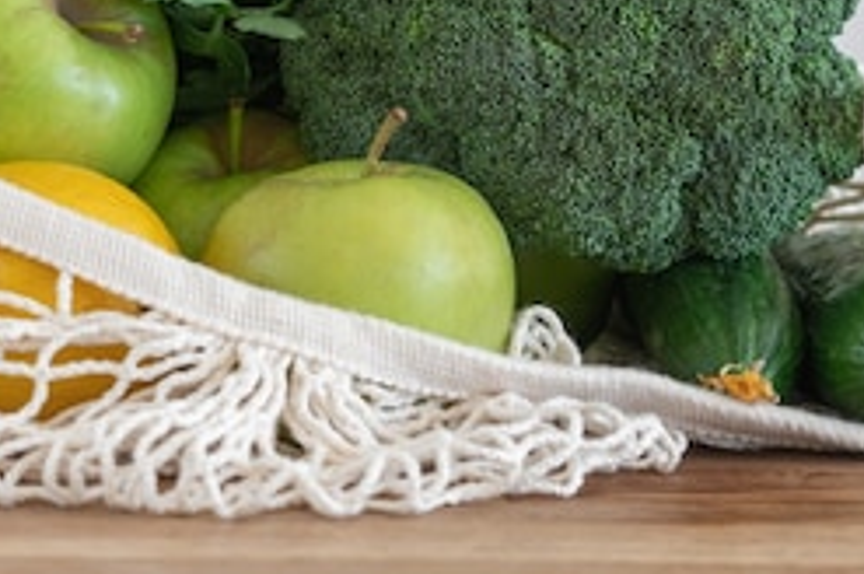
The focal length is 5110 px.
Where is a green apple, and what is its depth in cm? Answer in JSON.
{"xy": [376, 243], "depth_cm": 119.9}
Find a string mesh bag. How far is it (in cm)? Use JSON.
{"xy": [141, 341], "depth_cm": 118.3}
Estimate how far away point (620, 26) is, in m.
1.23
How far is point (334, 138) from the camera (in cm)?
124.3
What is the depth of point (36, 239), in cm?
118.6
